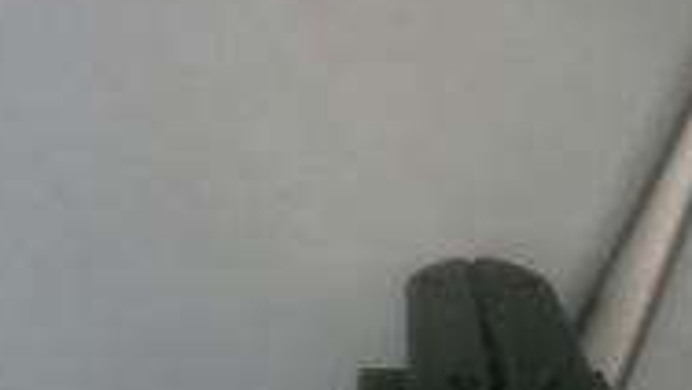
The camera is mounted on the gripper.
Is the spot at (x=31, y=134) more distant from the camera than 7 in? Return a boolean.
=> False
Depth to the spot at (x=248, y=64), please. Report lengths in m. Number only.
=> 0.124
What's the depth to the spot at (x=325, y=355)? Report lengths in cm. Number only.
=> 11.3
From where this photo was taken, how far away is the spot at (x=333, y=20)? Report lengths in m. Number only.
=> 0.124
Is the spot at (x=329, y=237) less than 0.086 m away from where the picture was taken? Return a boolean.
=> False
